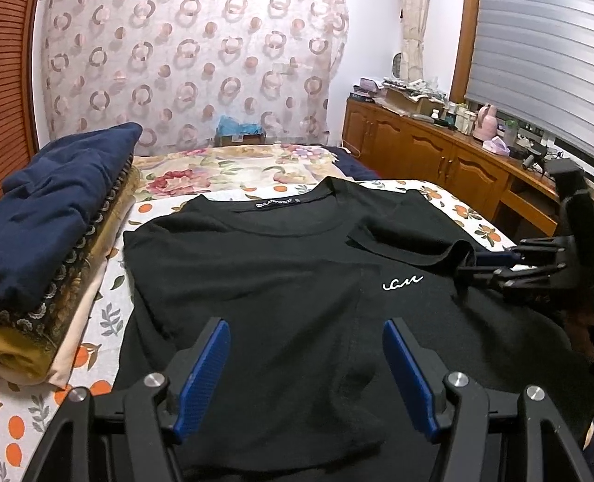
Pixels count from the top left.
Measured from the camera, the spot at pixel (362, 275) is 27 cm away.
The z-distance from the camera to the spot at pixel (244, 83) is 181 cm.
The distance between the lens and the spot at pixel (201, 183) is 106 cm.
